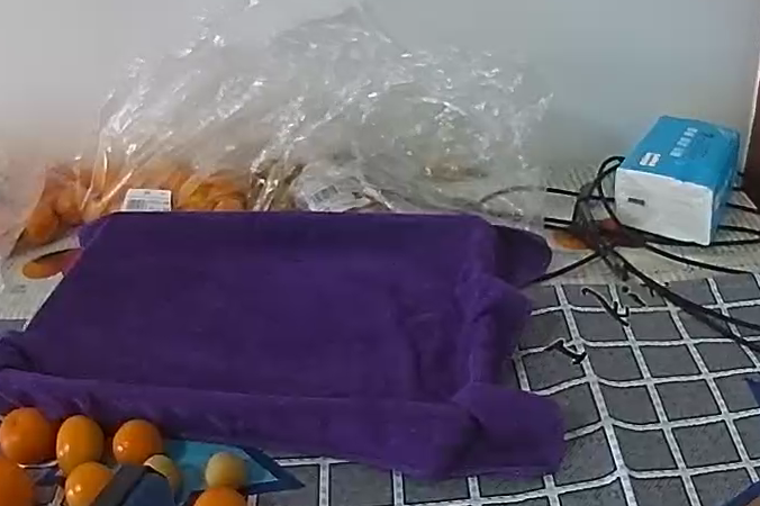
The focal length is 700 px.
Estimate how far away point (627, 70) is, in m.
0.677
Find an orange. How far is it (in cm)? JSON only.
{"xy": [2, 489], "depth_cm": 32.7}
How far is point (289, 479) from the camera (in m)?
0.387
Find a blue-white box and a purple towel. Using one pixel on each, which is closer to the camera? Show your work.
Blue-white box: pixel (677, 180), depth ≈ 56.2 cm
Purple towel: pixel (358, 337), depth ≈ 47.9 cm
Depths: 47.9 < 56.2
Answer: purple towel
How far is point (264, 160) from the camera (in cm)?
62.0
